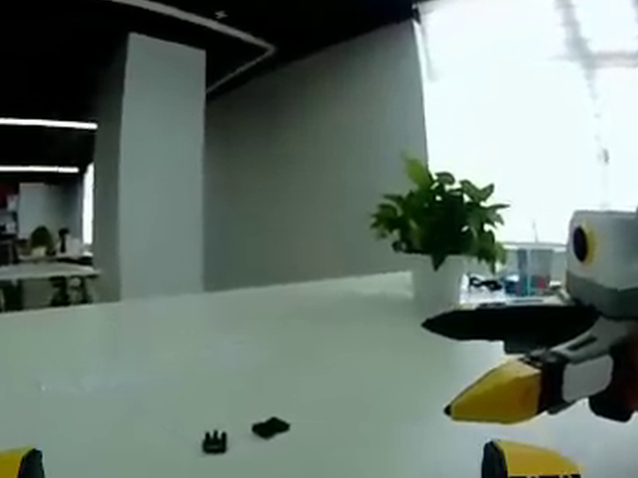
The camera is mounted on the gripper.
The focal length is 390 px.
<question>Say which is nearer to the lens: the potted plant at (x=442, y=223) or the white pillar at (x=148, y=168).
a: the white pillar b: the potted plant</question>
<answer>b</answer>
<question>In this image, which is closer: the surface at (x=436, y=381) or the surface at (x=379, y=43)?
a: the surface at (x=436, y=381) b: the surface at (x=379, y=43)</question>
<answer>a</answer>
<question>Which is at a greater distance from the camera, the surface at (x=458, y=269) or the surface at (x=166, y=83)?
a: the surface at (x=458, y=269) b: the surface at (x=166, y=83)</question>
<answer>b</answer>
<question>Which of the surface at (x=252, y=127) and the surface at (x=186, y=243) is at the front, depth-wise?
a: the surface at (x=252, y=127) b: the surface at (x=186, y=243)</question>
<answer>b</answer>
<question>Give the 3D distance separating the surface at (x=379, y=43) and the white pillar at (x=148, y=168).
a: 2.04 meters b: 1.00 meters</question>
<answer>a</answer>
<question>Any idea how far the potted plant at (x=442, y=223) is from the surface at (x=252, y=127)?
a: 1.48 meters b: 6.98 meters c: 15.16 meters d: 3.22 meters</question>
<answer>d</answer>
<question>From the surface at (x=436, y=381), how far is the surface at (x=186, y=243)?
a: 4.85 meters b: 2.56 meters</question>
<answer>b</answer>
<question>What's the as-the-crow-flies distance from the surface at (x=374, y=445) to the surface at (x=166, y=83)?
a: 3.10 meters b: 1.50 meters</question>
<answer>a</answer>
